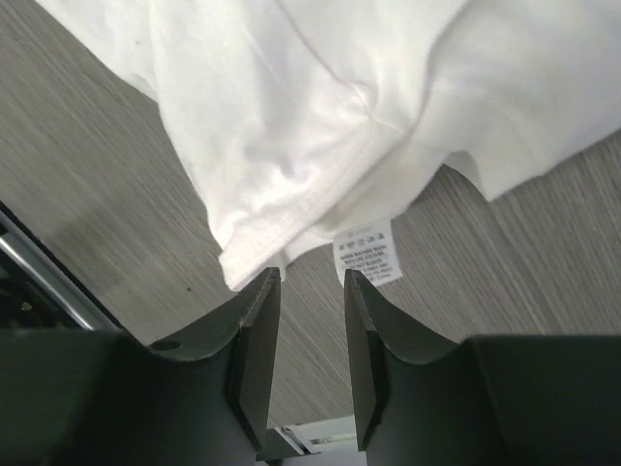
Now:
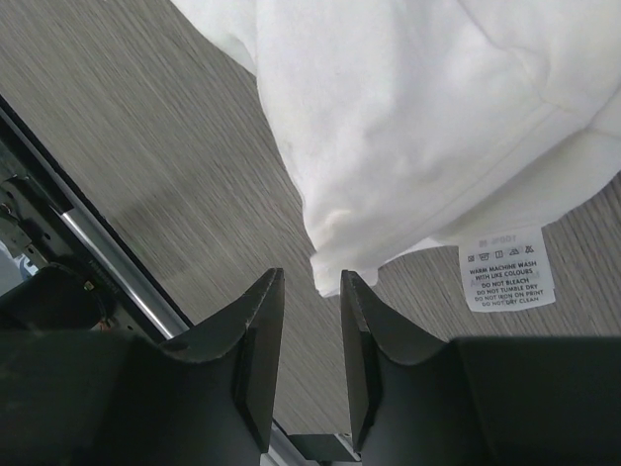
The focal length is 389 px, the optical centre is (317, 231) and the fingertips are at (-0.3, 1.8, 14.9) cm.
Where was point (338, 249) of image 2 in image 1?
[239, 247]
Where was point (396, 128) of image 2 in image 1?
[268, 145]
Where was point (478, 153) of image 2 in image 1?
[333, 162]
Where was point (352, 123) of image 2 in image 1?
[235, 143]
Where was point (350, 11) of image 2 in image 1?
[225, 56]
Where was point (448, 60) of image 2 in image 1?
[305, 93]
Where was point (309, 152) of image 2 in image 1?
[205, 168]
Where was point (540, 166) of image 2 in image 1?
[382, 171]
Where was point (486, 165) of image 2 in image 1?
[339, 171]
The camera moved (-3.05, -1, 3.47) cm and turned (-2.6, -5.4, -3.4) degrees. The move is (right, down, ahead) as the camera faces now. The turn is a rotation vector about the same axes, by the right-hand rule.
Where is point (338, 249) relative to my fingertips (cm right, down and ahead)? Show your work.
Match in image 1: (239, 247)
Lens distortion: small
Without the rotation = (239, 247) rotated by (2.6, 5.4, 3.4) degrees = (276, 226)
Parallax in x = 276 - 338 = -62 px
Pixels from centre = 276 - 317 = -41 px
Depth = (focal length × move right - pixels from centre × move ahead) / parallax = (389 × (-3.05) - (-41) × 3.47) / (-62) = (-1186.45 - (-142.27)) / (-62) = -1044.18 / (-62) = 16.8 cm
Right of the camera = (x - centre x) × depth / focal length = (338 - 317) × 16.8 / 389 = 0.9 cm
Down from the camera = (y - centre y) × depth / focal length = (249 - 231) × 16.8 / 389 = 0.8 cm
From the fingertips = (right, down, depth) - fingertips = (0.9, 0.8, 16.8) - (-0.3, 1.8, 14.9) = (1.2, -1.0, 1.9) cm
Between the fingers? no
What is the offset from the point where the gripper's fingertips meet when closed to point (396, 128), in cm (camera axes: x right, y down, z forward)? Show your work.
Match in image 1: (268, 145)
Lens distortion: small
Without the rotation = (268, 145) rotated by (2.6, 5.4, 3.4) degrees = (310, 125)
Parallax in x = 310 - 396 = -86 px
Pixels from centre = 310 - 317 = -7 px
Depth = (focal length × move right - pixels from centre × move ahead) / parallax = (389 × (-3.05) - (-7) × 3.47) / (-86) = (-1186.45 - (-24.29)) / (-86) = -1162.16 / (-86) = 13.5 cm
Right of the camera = (x - centre x) × depth / focal length = (396 - 317) × 13.5 / 389 = 2.7 cm
Down from the camera = (y - centre y) × depth / focal length = (128 - 231) × 13.5 / 389 = -3.6 cm
From the fingertips = (right, down, depth) - fingertips = (2.7, -3.6, 13.5) - (-0.3, 1.8, 14.9) = (3.0, -5.4, -1.4) cm
Between the fingers? no
